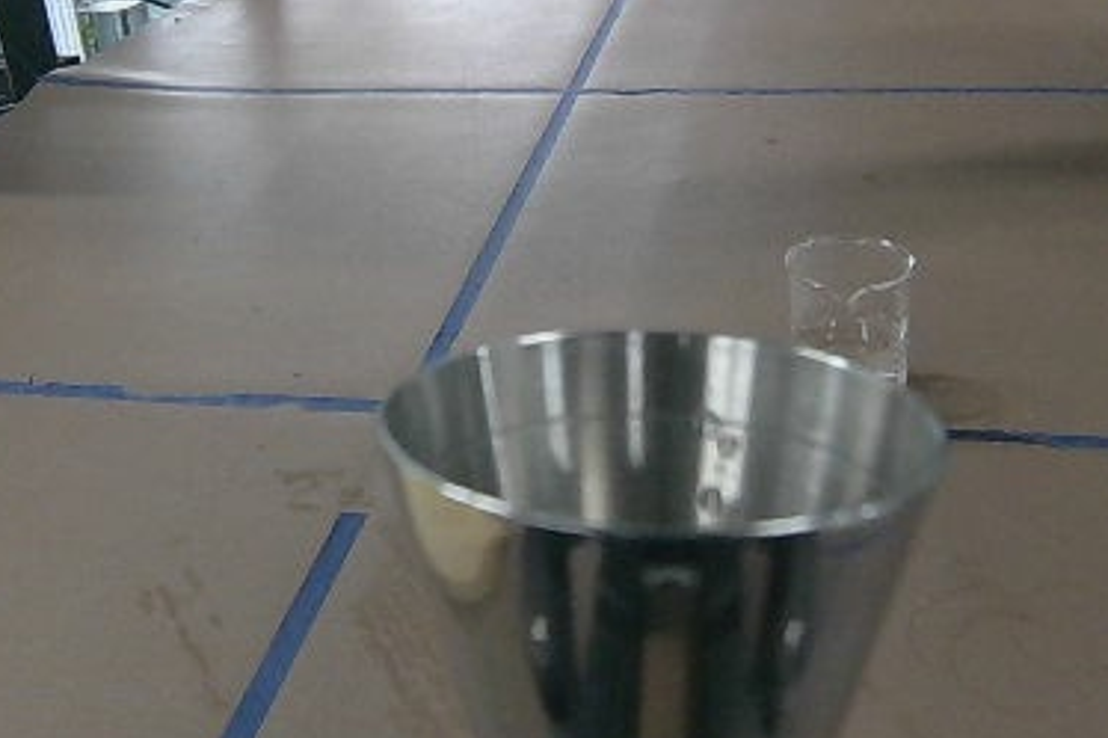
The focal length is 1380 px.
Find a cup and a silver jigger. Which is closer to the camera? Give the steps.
Cup: pixel (869, 324), depth ≈ 53.5 cm
Silver jigger: pixel (632, 582), depth ≈ 18.5 cm
Compare the depths: 18.5 < 53.5
Closer to the camera: silver jigger
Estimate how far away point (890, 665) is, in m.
0.42
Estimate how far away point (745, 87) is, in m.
0.92
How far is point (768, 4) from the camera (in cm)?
110.8
